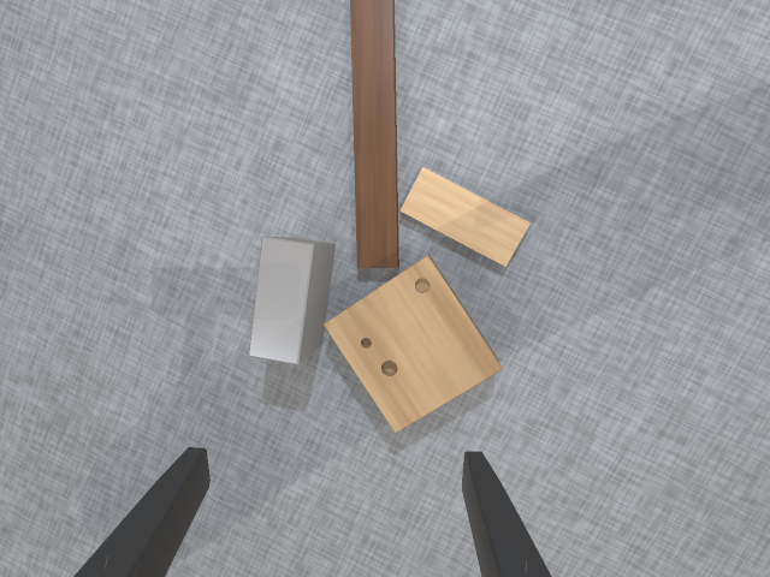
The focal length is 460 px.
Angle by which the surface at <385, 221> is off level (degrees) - 0°
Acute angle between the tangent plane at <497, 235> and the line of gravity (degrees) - 90°
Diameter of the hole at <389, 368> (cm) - 0.8 centimeters
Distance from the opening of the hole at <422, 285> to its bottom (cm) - 0.4 centimeters
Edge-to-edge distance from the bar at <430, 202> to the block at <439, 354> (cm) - 1.3 centimeters
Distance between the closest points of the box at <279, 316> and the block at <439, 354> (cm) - 0.5 centimeters
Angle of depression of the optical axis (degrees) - 81°
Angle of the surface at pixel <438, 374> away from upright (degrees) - 90°
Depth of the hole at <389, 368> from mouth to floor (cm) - 0.7 centimeters
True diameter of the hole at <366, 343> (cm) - 0.5 centimeters
